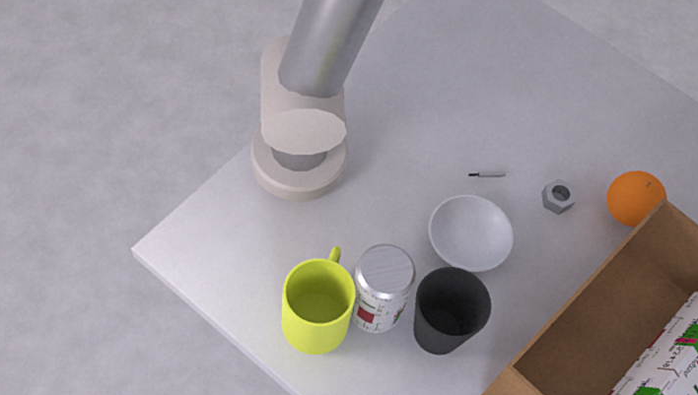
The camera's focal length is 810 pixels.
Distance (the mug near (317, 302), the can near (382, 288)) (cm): 13.7
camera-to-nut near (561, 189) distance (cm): 108.7
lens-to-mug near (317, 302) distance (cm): 98.6
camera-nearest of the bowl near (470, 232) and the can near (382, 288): can
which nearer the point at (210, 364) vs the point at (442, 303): point at (442, 303)
